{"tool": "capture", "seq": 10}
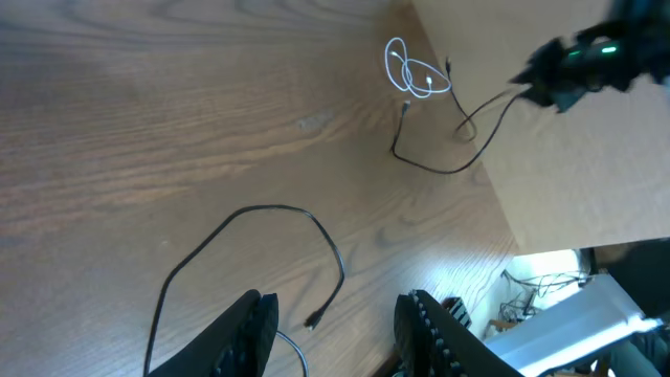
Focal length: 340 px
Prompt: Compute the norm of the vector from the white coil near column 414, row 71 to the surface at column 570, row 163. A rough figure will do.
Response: 43 centimetres

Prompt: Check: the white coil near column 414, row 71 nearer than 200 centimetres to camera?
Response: yep

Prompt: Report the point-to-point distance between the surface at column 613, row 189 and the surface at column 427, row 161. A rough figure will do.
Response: 42 centimetres

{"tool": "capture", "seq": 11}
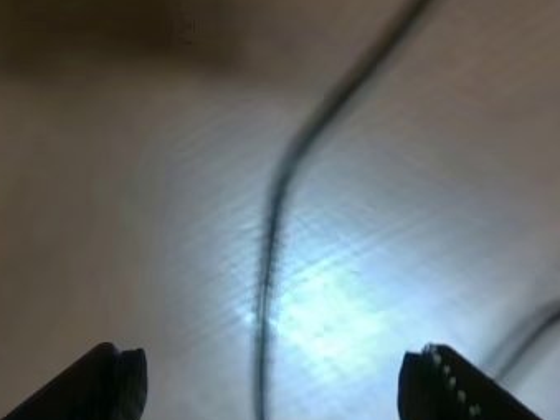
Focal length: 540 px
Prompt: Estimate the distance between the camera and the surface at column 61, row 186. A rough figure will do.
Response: 17 centimetres

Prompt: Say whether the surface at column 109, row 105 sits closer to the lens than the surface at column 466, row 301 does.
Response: yep

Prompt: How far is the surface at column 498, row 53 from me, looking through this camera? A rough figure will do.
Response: 18 centimetres

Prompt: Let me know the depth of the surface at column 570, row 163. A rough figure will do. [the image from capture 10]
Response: 80 centimetres

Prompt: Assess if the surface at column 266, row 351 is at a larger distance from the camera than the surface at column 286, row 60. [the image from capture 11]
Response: yep

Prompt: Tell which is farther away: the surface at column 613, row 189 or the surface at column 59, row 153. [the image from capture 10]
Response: the surface at column 613, row 189

